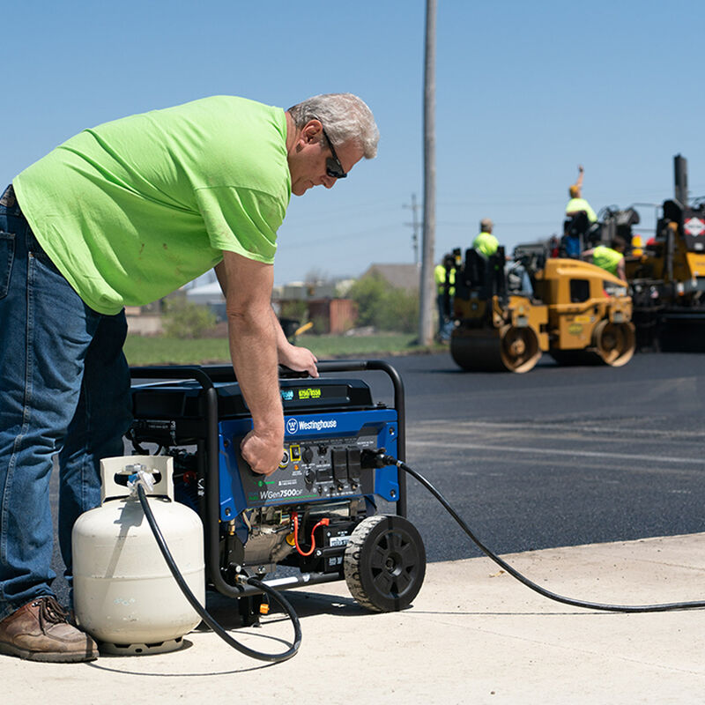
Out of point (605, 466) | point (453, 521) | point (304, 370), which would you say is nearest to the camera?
point (304, 370)

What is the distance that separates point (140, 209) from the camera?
12.2 feet

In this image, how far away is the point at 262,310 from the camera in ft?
11.9

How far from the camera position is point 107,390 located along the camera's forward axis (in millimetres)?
4094

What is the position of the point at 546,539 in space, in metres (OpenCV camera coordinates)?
(0.98, 0.95, 5.96)

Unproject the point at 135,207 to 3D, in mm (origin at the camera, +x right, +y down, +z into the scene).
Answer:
(-684, -457, 3719)

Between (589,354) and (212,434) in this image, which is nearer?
(212,434)

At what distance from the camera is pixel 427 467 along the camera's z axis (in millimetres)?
8445

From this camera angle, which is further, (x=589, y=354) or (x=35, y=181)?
(x=589, y=354)

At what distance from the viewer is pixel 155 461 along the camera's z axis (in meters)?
3.76

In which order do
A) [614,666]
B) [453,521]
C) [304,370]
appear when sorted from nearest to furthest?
[614,666] < [304,370] < [453,521]

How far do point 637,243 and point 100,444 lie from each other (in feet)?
71.0

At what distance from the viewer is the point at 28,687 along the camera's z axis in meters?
3.29

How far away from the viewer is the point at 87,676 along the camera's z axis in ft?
11.2

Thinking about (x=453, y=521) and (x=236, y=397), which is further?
(x=453, y=521)

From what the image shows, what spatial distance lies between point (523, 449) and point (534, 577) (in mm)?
4646

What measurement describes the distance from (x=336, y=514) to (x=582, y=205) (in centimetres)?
1891

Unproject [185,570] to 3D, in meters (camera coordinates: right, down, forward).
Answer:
(-0.51, 0.66, 3.60)

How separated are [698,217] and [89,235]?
67.9 ft

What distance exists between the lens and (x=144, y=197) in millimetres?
3697

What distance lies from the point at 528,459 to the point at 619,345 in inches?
440

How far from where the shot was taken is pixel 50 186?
3.72 metres

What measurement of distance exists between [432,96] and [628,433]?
59.6ft
